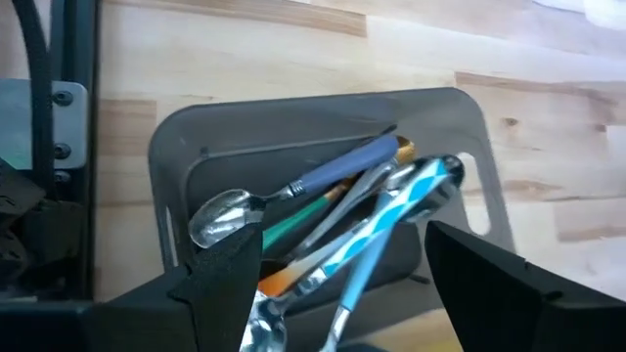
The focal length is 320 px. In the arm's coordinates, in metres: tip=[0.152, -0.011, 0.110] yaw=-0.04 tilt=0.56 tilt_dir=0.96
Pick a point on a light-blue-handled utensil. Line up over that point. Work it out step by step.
Light-blue-handled utensil: pixel (392, 211)
Where the gripper would land: (285, 226)
Error right in the image ≈ 0.063 m
Error up in the image ≈ 0.010 m
Image right, in the arm's axes = (cos(yaw), sin(yaw)) = (cos(-0.04), sin(-0.04)) = (0.999, -0.040)
Image up, in the arm's axes = (-sin(yaw), cos(yaw)) = (0.040, 0.999)
Move = error right × image right + error up × image up = 0.063 × (0.999, -0.040) + 0.010 × (0.040, 0.999) = (0.063, 0.007) m
Goal = tip + move = (0.152, -0.011) + (0.063, 0.007) = (0.215, -0.004) m
Length of the move = √(0.063² + 0.007²) = 0.063 m
Lined up before the move (within 0.02 m)? 0.063 ≥ 0.02, so no
